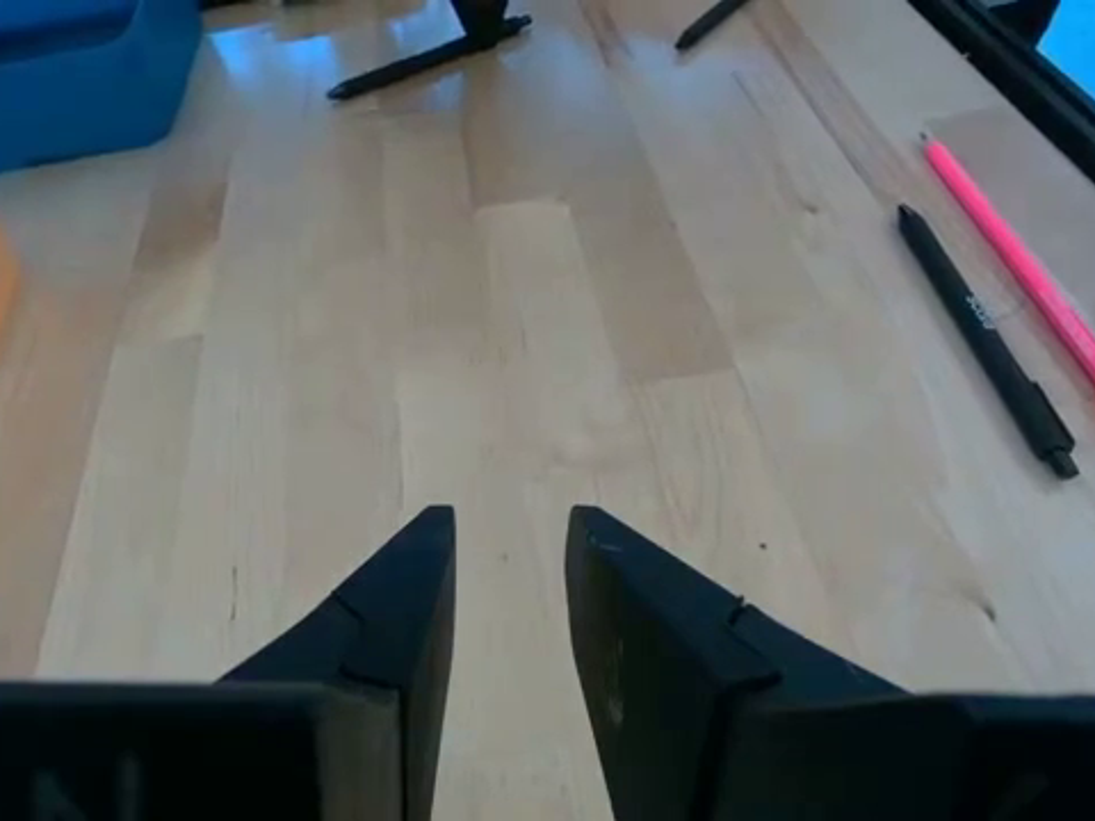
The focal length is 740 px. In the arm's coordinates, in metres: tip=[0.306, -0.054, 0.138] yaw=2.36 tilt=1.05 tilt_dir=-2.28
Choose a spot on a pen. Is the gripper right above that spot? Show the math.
Pen: at (1029, 409)
Going straight down, the gripper lands at: (546, 790)
Gap right in the image ≈ 0.187 m
Gap up in the image ≈ 0.118 m
Image right, in the arm's axes = (cos(yaw), sin(yaw)) = (cos(2.36), sin(2.36)) = (-0.710, 0.704)
Image up, in the arm's axes = (-sin(yaw), cos(yaw)) = (-0.704, -0.710)
Move = gap right * image right + gap up * image up = 0.187 * (-0.710, 0.704) + 0.118 * (-0.704, -0.710) = (-0.216, 0.048) m
New position = tip + move = (0.306, -0.054) + (-0.216, 0.048) = (0.090, -0.006) m
Distance to move = sqrt((-0.216)^2 + 0.048^2) = 0.221 m
Lined up (within 0.02 m)? 0.221 >= 0.02, so no
